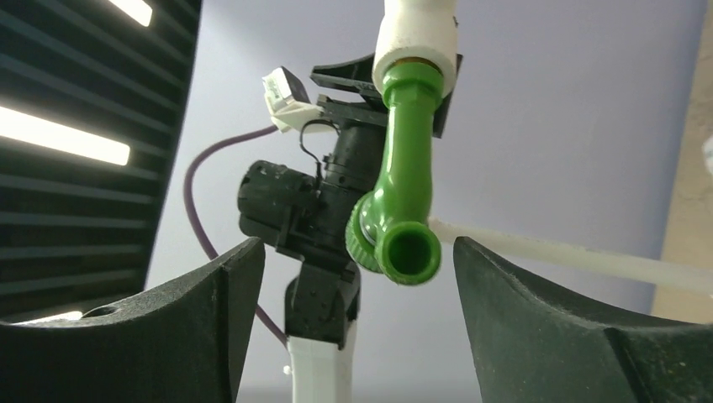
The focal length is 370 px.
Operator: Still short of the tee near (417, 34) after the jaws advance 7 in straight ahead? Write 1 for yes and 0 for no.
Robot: 0
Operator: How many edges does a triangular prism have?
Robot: Nine
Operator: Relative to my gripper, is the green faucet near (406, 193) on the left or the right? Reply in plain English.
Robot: The green faucet near (406, 193) is positioned to the gripper's right.
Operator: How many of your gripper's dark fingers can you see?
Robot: Two
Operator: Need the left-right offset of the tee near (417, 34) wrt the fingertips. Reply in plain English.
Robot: To be in line with the tee near (417, 34), the fingertips should slide 1 in to the right.
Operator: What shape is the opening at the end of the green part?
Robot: Round
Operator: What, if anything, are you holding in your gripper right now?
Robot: I don't appear to be holding anything.
